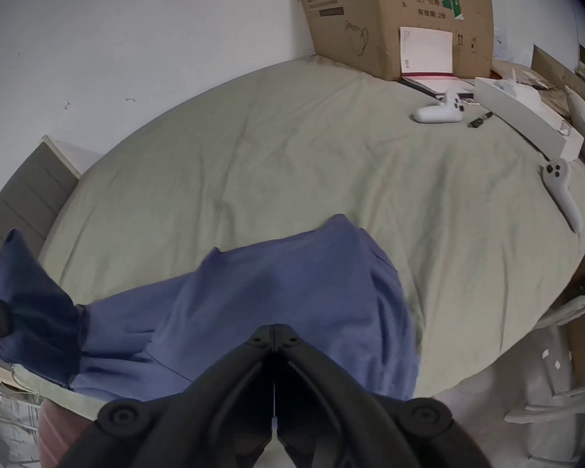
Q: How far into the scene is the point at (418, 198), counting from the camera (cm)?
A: 23.0
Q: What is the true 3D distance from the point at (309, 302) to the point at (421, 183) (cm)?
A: 20.2
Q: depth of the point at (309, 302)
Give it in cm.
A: 18.2
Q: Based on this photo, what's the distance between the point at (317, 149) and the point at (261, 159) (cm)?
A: 9.1
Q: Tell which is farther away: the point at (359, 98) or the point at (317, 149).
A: point at (359, 98)
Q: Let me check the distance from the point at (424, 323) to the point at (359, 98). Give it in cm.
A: 44.9
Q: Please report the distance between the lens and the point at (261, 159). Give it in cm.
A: 33.9
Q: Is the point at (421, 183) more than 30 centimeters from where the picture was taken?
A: nope
